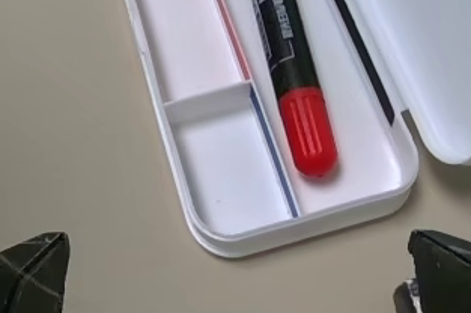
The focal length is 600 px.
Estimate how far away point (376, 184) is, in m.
0.216
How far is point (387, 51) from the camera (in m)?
0.226
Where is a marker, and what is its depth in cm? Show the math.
Pixel: (301, 103)
Endpoints: (265, 52), (305, 41)
Apparent span = √((305 - 265)² + (52 - 41)²) = 41 px
Actual span ≈ 1.6 cm
Distance from the camera = focal length · actual span / apparent span = 600 · 1.6 / 41 = 23.4 cm
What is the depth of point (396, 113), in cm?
21.8
